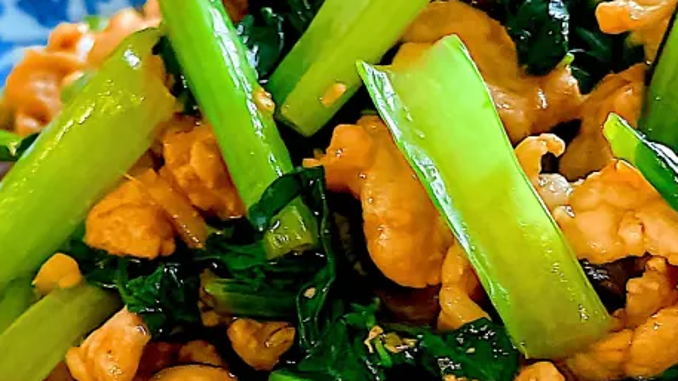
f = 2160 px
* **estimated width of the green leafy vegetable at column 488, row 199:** 0.011 m
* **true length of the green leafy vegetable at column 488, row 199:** 0.044 m
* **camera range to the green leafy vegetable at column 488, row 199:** 0.272 m
